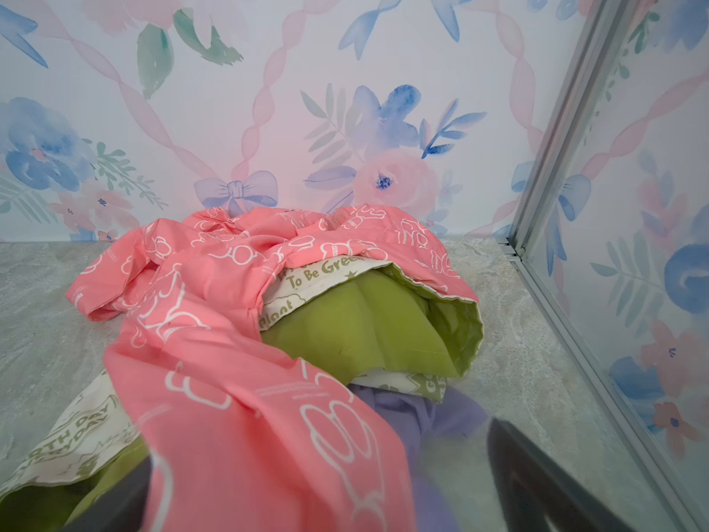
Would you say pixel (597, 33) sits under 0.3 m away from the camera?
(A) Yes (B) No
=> B
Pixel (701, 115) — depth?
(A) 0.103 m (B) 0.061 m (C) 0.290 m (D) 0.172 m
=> C
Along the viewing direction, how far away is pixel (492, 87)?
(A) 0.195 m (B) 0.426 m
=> B
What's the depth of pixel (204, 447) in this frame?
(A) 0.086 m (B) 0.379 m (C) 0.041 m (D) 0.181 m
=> A
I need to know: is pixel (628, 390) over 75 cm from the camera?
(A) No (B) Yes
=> A
